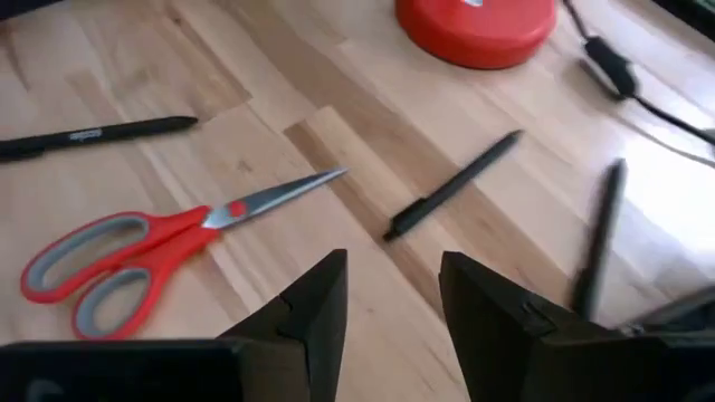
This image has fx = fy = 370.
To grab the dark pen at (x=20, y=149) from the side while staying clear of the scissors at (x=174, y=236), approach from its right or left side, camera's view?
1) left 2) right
1)
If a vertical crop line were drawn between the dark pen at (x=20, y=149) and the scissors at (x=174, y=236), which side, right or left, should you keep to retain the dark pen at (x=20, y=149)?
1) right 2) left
2)
